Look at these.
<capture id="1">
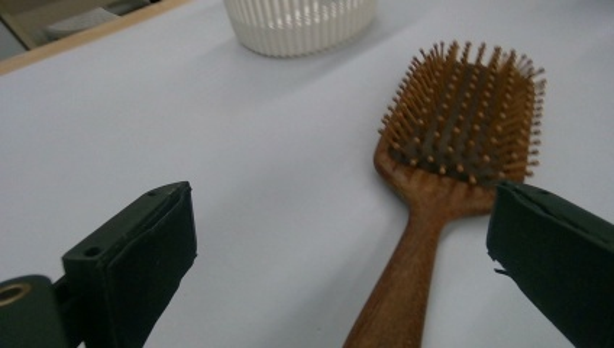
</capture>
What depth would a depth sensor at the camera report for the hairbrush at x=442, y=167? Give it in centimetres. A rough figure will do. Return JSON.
{"estimate_cm": 17}
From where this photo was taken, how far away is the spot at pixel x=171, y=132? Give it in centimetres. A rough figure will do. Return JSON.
{"estimate_cm": 25}
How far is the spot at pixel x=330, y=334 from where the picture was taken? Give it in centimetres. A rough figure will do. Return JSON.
{"estimate_cm": 15}
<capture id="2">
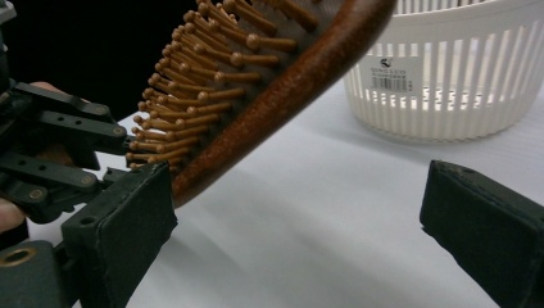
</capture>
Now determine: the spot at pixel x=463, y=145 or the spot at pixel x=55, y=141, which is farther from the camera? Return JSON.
{"estimate": "spot at pixel x=463, y=145"}
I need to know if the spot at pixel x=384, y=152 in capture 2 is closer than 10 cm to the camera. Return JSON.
{"estimate": false}
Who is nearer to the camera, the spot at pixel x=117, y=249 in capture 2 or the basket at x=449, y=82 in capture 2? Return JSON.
{"estimate": "spot at pixel x=117, y=249 in capture 2"}
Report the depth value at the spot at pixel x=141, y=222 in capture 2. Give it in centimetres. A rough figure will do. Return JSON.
{"estimate_cm": 7}
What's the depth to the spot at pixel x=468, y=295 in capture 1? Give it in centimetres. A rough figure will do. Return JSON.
{"estimate_cm": 15}
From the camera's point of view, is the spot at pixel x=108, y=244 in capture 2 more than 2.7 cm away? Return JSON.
{"estimate": true}
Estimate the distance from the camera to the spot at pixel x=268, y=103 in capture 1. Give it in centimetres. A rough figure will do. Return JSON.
{"estimate_cm": 26}
